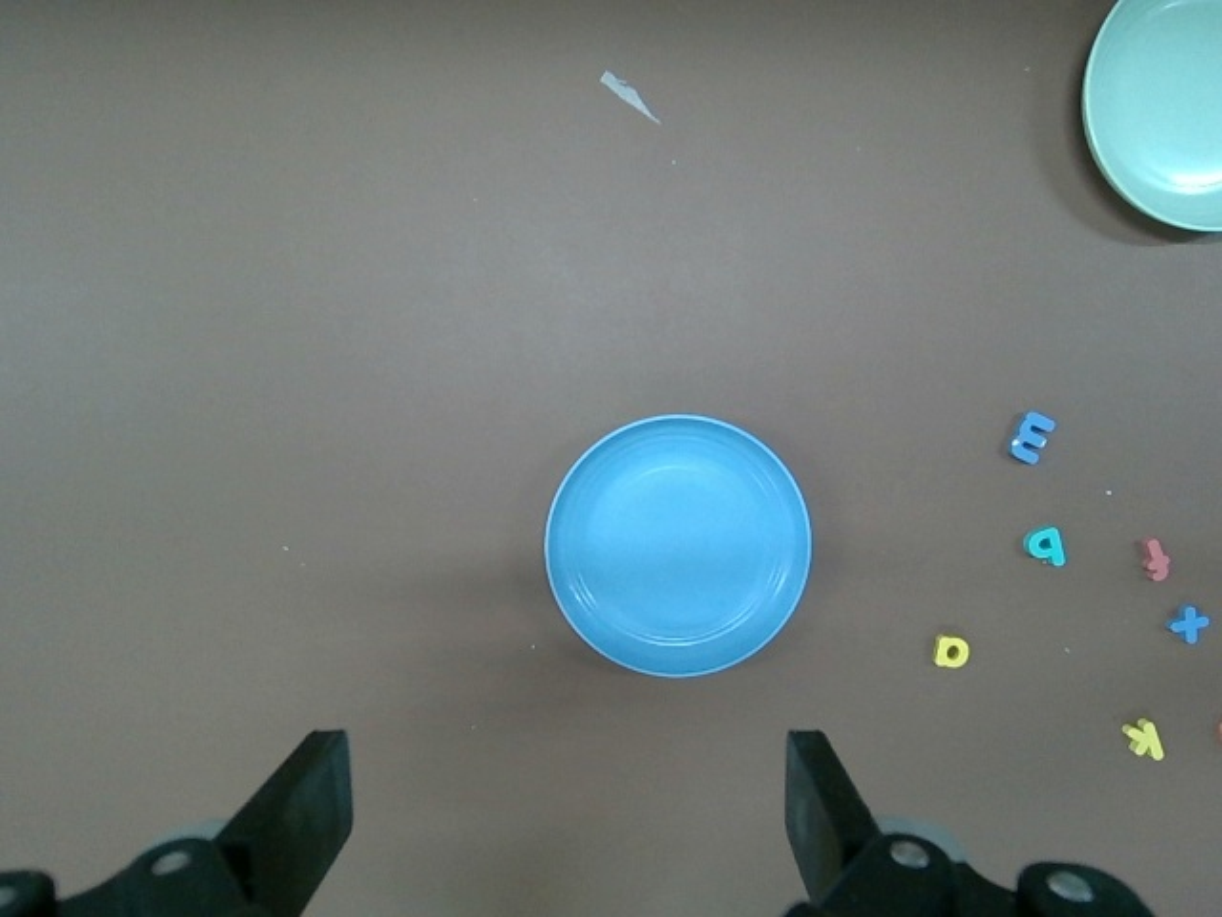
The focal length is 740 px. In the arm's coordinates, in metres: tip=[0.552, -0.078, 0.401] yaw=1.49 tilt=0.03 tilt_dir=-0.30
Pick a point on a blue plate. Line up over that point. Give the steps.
Blue plate: pixel (678, 547)
Where the gripper would land: (607, 488)
Offset right in the picture ~ 0.054 m
Offset up in the picture ~ -0.046 m
Picture right, in the arm's axes = (cos(yaw), sin(yaw)) = (cos(1.49), sin(1.49)) = (0.081, 0.997)
Picture up, in the arm's axes = (-sin(yaw), cos(yaw)) = (-0.997, 0.081)
Move = offset right * picture right + offset up * picture up = 0.054 * (0.081, 0.997) + (-0.046) * (-0.997, 0.081) = (0.050, 0.050) m
New position = tip + move = (0.552, -0.078) + (0.050, 0.050) = (0.602, -0.028) m
Length of the move = sqrt(0.050**2 + 0.050**2) = 0.071 m
Lined up to begin with (within 0.02 m)? 0.071 >= 0.02, so no
